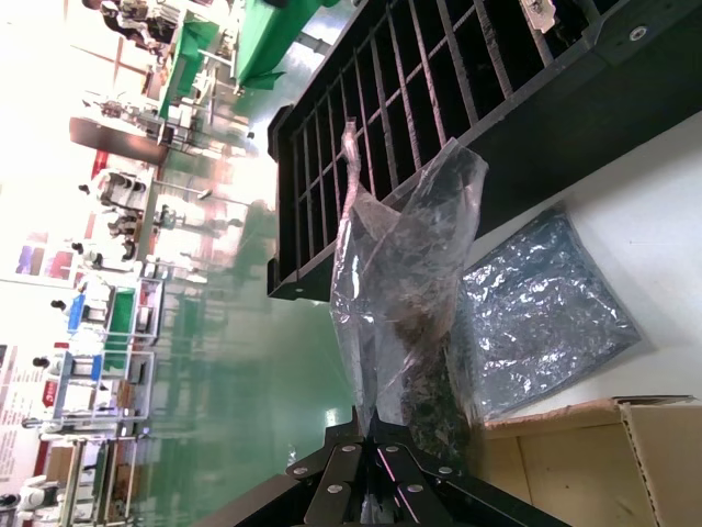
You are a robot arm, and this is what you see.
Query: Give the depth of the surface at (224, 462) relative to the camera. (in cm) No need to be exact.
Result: 367 cm
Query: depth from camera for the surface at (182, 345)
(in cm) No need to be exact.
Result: 562 cm
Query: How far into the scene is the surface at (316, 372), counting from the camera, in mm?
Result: 2700 mm
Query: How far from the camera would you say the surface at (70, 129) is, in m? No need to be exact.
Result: 6.36 m
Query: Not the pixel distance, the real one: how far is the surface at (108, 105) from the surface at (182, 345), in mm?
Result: 3537 mm
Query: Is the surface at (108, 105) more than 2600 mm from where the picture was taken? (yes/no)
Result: Yes
